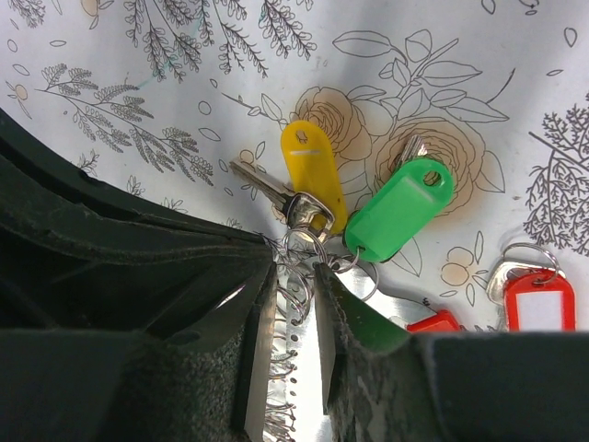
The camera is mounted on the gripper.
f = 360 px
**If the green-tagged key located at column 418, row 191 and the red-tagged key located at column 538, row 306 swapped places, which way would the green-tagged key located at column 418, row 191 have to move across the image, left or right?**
Right.

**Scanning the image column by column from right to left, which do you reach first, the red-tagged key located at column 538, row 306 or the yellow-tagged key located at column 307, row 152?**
The red-tagged key.

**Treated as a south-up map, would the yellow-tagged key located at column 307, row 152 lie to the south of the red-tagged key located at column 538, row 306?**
Yes.

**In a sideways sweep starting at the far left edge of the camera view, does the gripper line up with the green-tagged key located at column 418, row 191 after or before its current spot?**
After.

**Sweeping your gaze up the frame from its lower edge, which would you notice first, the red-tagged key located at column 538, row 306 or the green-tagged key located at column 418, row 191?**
The red-tagged key.

